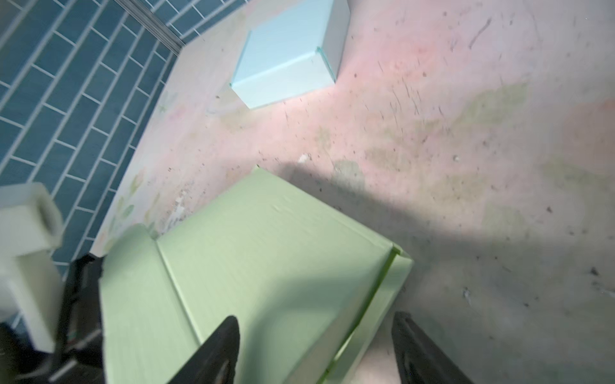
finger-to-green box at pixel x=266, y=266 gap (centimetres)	5
